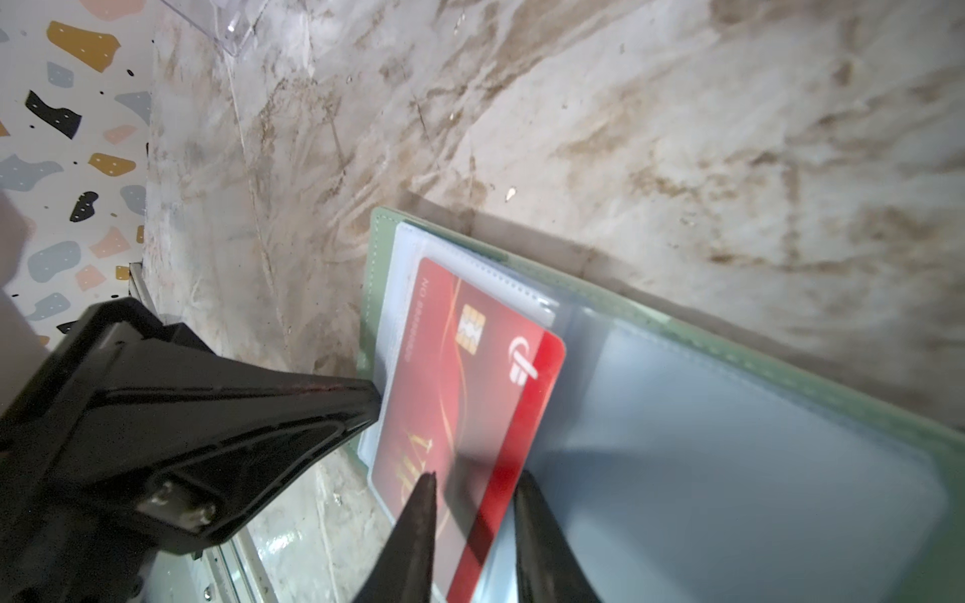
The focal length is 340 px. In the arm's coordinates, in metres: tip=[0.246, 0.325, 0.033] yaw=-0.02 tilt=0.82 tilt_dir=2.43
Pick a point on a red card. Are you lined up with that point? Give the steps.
Red card: pixel (480, 361)
Going straight down, the gripper lands at: (471, 490)
Offset right in the picture ≈ 0.007 m
Offset up in the picture ≈ 0.035 m
Picture right, in the arm's axes = (cos(yaw), sin(yaw)) = (cos(-0.02), sin(-0.02)) = (1.000, -0.020)
Picture up, in the arm's axes = (-sin(yaw), cos(yaw)) = (0.020, 1.000)
Move = offset right × picture right + offset up × picture up = 0.007 × (1.000, -0.020) + 0.035 × (0.020, 1.000) = (0.008, 0.035) m
New position = tip + move = (0.246, 0.325) + (0.008, 0.035) = (0.254, 0.360) m
Distance to move = √(0.008² + 0.035²) = 0.036 m
Lined up (within 0.02 m)? 0.036 ≥ 0.02, so no
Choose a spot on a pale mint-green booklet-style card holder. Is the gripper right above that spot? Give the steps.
Pale mint-green booklet-style card holder: pixel (732, 480)
Going straight down, the gripper lands at: (471, 490)
Offset right in the picture ≈ 0.059 m
Offset up in the picture ≈ 0.017 m
Picture right, in the arm's axes = (cos(yaw), sin(yaw)) = (cos(-0.02), sin(-0.02)) = (1.000, -0.020)
Picture up, in the arm's axes = (-sin(yaw), cos(yaw)) = (0.020, 1.000)
Move = offset right × picture right + offset up × picture up = 0.059 × (1.000, -0.020) + 0.017 × (0.020, 1.000) = (0.059, 0.016) m
New position = tip + move = (0.246, 0.325) + (0.059, 0.016) = (0.305, 0.341) m
Distance to move = √(0.059² + 0.016²) = 0.061 m
Lined up (within 0.02 m)? 0.061 ≥ 0.02, so no
